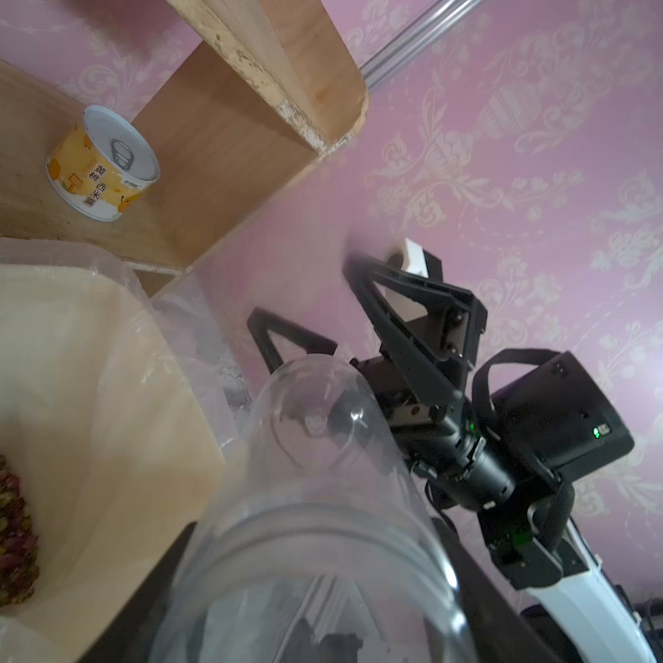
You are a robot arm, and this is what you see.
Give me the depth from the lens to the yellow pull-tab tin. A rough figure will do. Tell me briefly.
Roughly 0.33 m.
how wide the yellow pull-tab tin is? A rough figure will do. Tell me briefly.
The yellow pull-tab tin: about 0.09 m.
